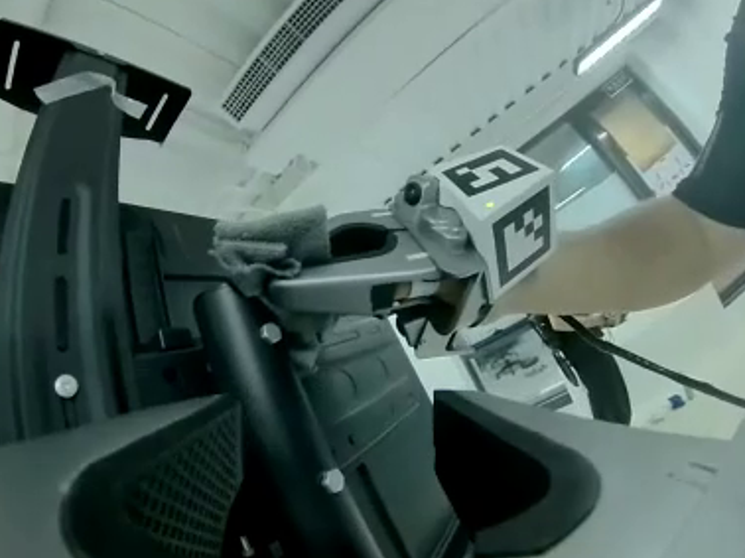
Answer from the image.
[INFO] true length of the cloth at 276,245: 6.5 cm
[INFO] grip width for the cloth at 276,245: 3.5 cm
